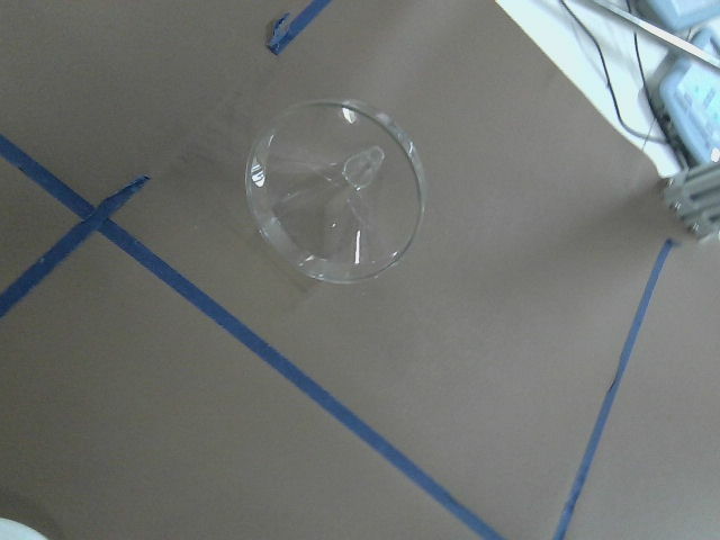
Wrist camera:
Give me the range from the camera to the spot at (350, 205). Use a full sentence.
The distance from the camera to the spot at (350, 205) is 38.6 cm.
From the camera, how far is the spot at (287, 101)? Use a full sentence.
Seen from the camera, the spot at (287, 101) lies at a depth of 37.4 cm.
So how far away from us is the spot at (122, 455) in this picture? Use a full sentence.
The spot at (122, 455) appears at a camera distance of 27.7 cm.
